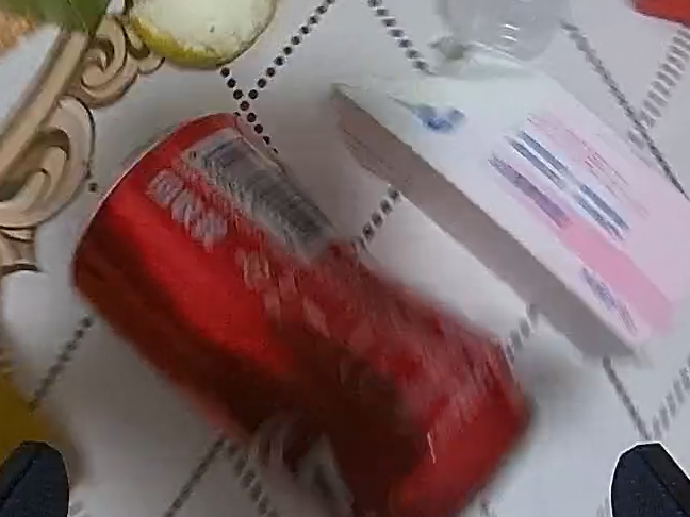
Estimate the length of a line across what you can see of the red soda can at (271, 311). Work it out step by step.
True size ≈ 11.0 cm
Edges: (118, 180), (480, 489)
Apparent size = √((480 - 118)² + (489 - 180)²) = 476 px
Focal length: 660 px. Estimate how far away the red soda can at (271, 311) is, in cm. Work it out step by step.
Depth = focal length × true size / apparent size = 660 × 11.0 / 476 = 15.3 cm
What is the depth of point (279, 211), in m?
0.157
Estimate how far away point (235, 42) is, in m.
0.211
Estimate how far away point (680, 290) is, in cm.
17.0
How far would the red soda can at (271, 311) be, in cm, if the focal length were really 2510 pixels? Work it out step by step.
Depth = focal length × true size / apparent size = 2510 × 11.0 / 476 = 58.0 cm
